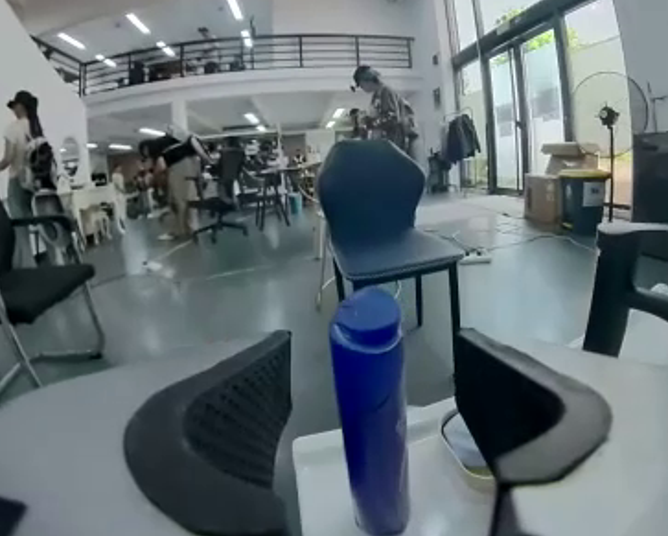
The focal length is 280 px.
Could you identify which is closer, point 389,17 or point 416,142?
point 416,142

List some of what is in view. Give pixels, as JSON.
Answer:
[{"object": "bottle", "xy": [368, 407]}]

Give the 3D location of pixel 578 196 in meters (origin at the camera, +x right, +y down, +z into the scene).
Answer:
(2.100, -0.511, 1.797)

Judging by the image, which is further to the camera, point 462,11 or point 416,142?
point 462,11

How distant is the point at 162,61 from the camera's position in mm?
4470

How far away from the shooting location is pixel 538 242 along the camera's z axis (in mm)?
1923

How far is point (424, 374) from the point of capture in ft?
3.232

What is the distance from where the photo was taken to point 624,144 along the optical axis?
1684mm

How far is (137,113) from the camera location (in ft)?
15.244

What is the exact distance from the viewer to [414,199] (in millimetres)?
1117

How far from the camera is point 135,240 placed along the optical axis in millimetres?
3385

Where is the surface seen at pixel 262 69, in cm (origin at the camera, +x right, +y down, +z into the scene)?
(-159.5, -389.9, 465.4)

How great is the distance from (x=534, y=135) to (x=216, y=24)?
660.3 cm

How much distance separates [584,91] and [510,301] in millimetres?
2892

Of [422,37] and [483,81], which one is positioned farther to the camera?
[422,37]

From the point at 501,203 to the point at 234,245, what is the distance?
11.449 ft

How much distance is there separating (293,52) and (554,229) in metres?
5.755

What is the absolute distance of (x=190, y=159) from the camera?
2964mm
